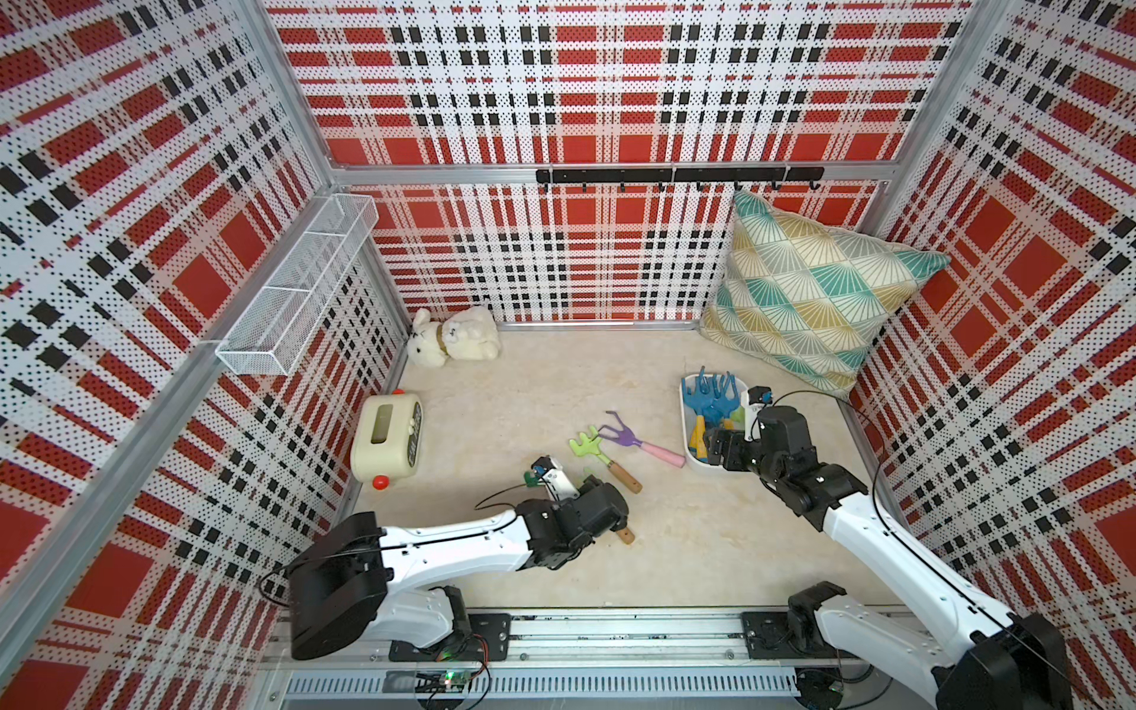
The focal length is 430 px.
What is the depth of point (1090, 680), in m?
0.591
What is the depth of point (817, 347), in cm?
97.2
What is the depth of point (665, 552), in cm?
85.6
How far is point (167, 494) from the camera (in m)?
0.575
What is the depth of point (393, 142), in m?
0.865
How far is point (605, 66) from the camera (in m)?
0.778
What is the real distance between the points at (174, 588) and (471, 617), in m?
0.420
